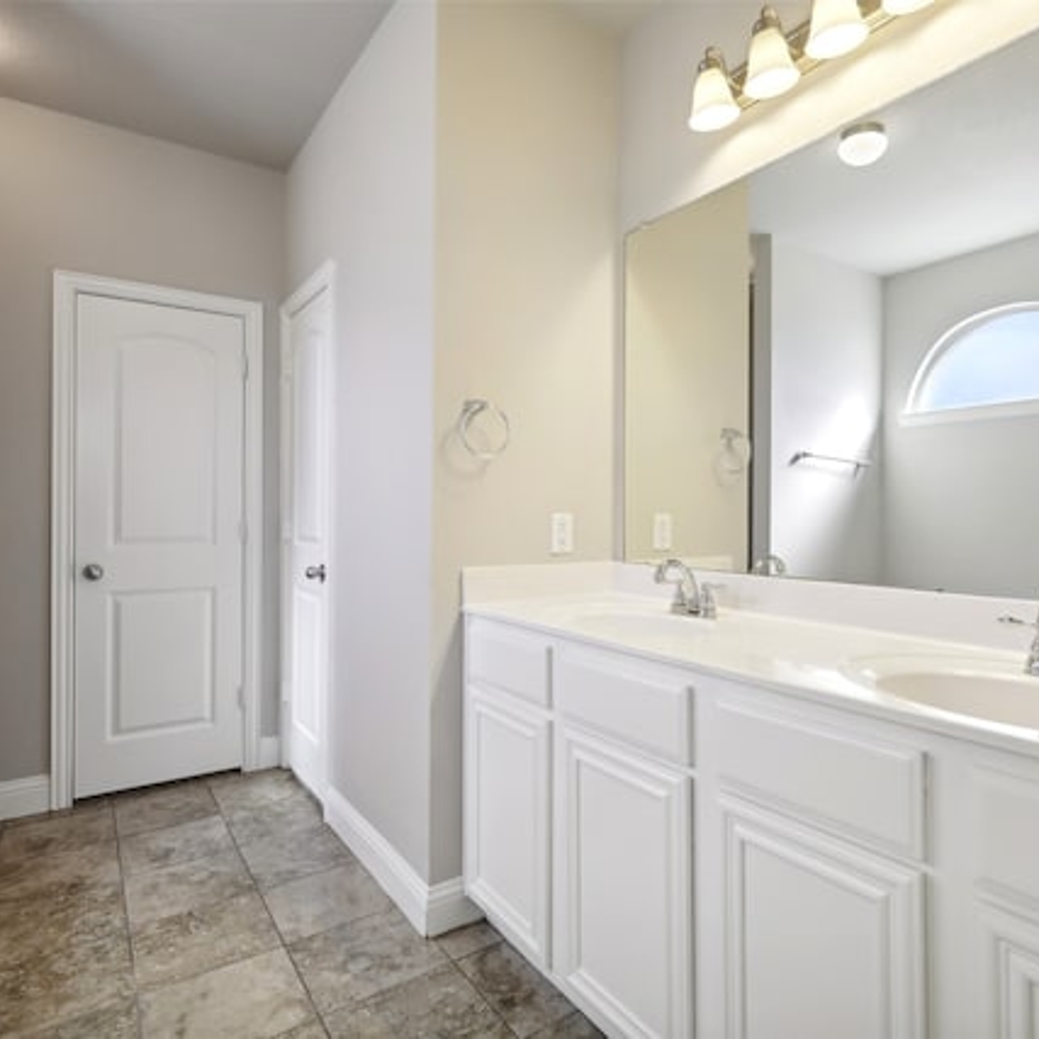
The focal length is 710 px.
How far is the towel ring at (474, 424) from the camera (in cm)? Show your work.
Edge pixels: (483, 398), (483, 460)
Physical size: about 17.4 cm
Size in the image = 460 - 398 = 62 px
Depth = focal length * physical size / size in the image = 710 * 17.4 / 62 = 199.3 cm
